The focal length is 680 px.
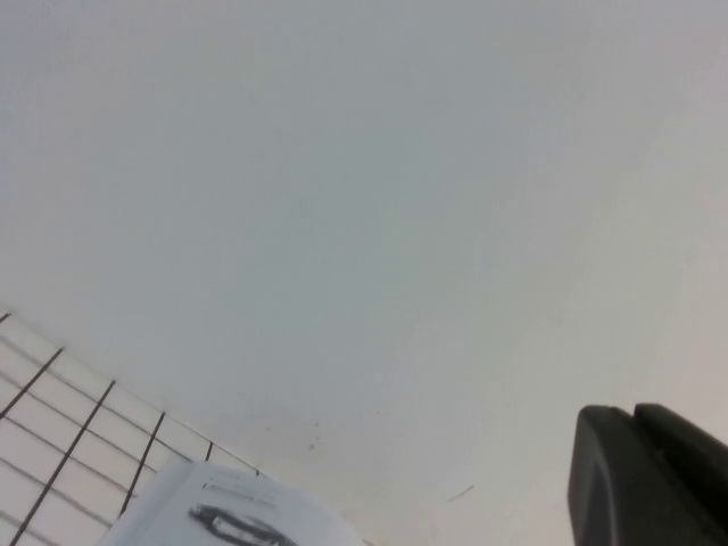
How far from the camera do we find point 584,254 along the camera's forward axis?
1.731 ft

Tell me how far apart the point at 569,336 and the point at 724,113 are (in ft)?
0.645

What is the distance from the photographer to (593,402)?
0.578 m

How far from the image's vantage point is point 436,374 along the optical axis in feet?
1.886

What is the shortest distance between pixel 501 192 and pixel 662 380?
213mm

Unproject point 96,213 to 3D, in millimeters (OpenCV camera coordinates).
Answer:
(-203, -53, 532)

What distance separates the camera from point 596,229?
519 millimetres

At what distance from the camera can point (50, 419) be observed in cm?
47.7

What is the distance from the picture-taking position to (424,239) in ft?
1.737

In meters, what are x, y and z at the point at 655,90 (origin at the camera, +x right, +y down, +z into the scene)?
(0.205, -0.133, 0.479)

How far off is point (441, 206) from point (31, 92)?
31.1 centimetres

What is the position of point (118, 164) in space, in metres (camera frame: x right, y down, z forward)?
(-0.181, -0.089, 0.521)

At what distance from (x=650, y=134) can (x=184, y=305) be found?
0.374 m

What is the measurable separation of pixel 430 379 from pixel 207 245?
0.701 ft

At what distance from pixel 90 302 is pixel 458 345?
29.9 cm

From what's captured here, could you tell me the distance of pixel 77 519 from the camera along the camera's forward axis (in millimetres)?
412

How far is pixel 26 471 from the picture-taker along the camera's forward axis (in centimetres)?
41.8

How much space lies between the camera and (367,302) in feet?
1.818
